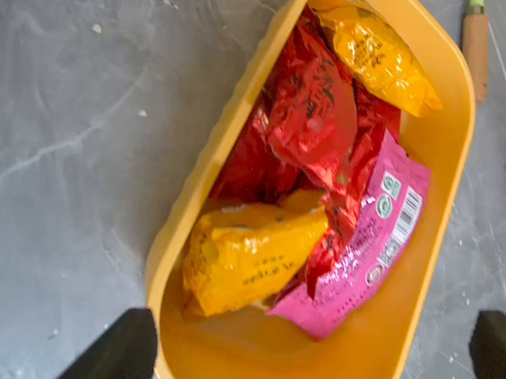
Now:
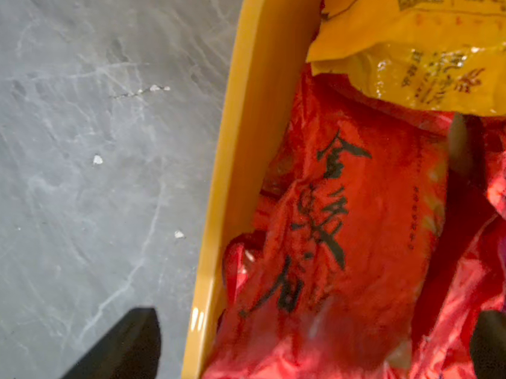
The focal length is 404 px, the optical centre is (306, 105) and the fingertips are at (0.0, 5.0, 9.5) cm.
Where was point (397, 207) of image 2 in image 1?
[348, 102]
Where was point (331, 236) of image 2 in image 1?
[329, 91]
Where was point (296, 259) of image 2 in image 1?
[317, 95]
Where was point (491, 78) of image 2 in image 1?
[384, 62]
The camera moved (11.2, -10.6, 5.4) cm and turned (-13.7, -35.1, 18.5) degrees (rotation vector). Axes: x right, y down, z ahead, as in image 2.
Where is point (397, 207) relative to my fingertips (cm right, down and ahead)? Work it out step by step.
In image 1: (348, 102)
Lens distortion: small
Corrected for the turn = (348, 102) rotated by (13.7, 35.1, -18.5) degrees = (638, -85)
Parallax in y = -85 - 207 = -292 px
Pixels from centre = -85 - 105 = -190 px
Depth = (focal length * move down - pixels from centre * move ahead) / parallax = (404 * (-10.6) - (-190) * 5.4) / (-292) = (-4282.4 - (-1026)) / (-292) = -3256.4 / (-292) = 11.2 cm
Right of the camera ≈ 2.5 cm
Down from the camera ≈ 2.6 cm
From the fingertips = (right, down, depth) - fingertips = (2.5, 2.6, 11.2) - (0.0, 5.0, 9.5) = (2.5, -2.4, 1.7) cm
Would the fingertips close on that exact spot? no
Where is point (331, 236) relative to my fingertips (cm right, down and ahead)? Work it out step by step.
In image 1: (329, 91)
Lens distortion: small
Corrected for the turn = (329, 91) rotated by (13.7, 35.1, -18.5) degrees = (602, -86)
Parallax in y = -86 - 236 = -322 px
Pixels from centre = -86 - 105 = -191 px
Depth = (focal length * move down - pixels from centre * move ahead) / parallax = (404 * (-10.6) - (-191) * 5.4) / (-322) = (-4282.4 - (-1031.4)) / (-322) = -3251 / (-322) = 10.1 cm
Right of the camera ≈ 0.6 cm
Down from the camera ≈ 3.1 cm
From the fingertips = (right, down, depth) - fingertips = (0.6, 3.1, 10.1) - (0.0, 5.0, 9.5) = (0.6, -1.9, 0.6) cm
Would the fingertips close on that exact spot? maybe
